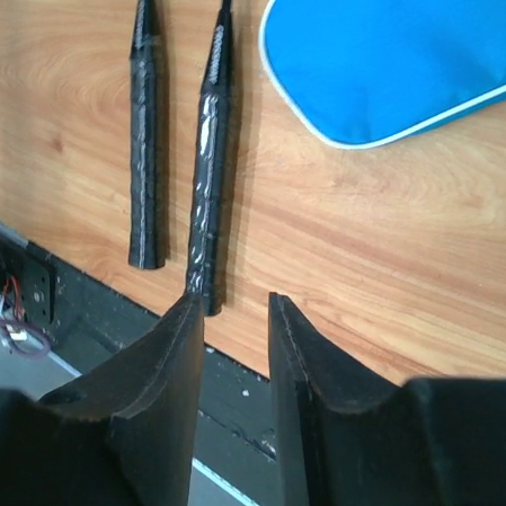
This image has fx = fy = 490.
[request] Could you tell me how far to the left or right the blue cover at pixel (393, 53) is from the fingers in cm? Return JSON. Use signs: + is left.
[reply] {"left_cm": -8.3}
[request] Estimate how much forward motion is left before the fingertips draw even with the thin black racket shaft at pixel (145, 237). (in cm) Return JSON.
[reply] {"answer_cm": 16.2}
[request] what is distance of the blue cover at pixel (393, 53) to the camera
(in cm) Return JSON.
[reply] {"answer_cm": 23.4}
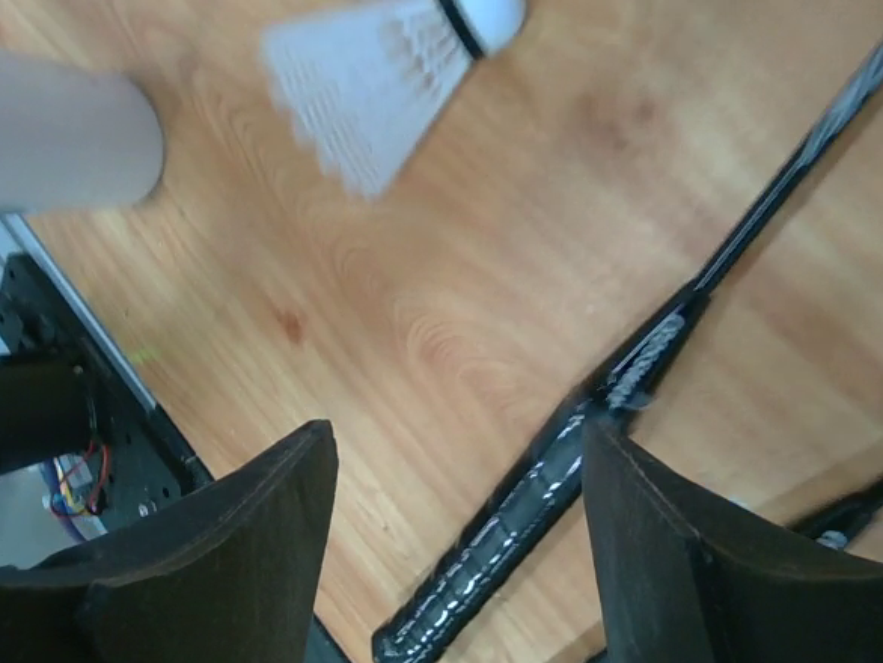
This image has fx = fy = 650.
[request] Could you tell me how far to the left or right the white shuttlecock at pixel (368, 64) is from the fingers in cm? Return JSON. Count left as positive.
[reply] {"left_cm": 2.8}
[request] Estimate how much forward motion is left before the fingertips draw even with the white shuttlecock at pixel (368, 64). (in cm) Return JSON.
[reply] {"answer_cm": 15.9}
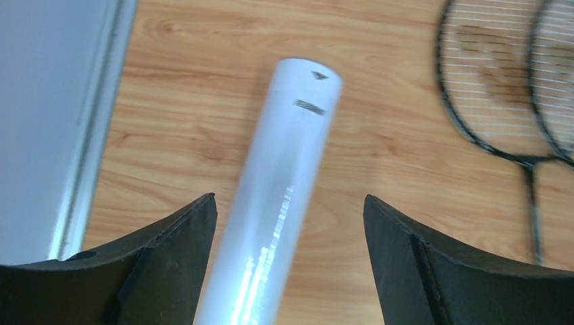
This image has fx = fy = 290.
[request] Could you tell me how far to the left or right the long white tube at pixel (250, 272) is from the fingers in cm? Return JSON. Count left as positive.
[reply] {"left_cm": 3.1}
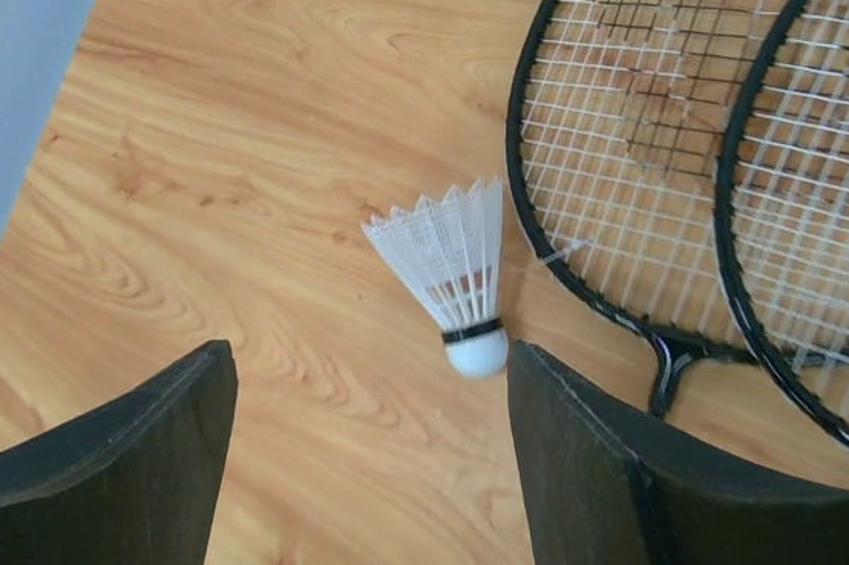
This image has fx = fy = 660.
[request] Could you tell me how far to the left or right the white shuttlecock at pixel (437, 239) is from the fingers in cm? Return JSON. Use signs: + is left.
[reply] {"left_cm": -3.2}
